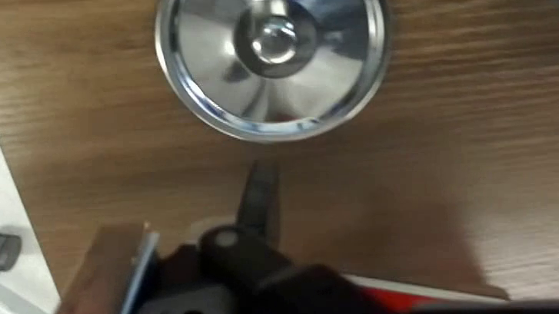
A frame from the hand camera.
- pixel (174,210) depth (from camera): 284 mm.
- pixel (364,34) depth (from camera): 237 mm.
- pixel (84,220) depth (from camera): 288 mm.
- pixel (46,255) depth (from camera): 298 mm.
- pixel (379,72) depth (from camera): 243 mm.
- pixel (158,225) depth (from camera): 288 mm.
